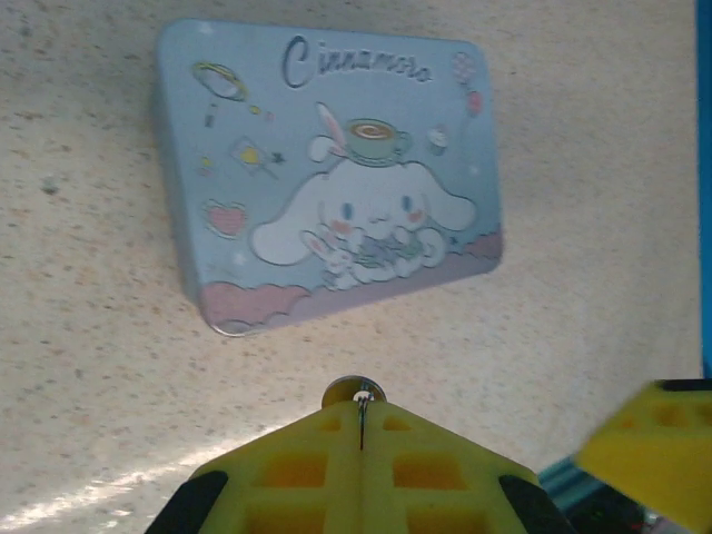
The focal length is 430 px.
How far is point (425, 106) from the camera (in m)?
0.222
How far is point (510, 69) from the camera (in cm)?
35.5
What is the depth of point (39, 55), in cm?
20.4
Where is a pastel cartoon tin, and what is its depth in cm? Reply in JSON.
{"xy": [329, 156], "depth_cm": 19.8}
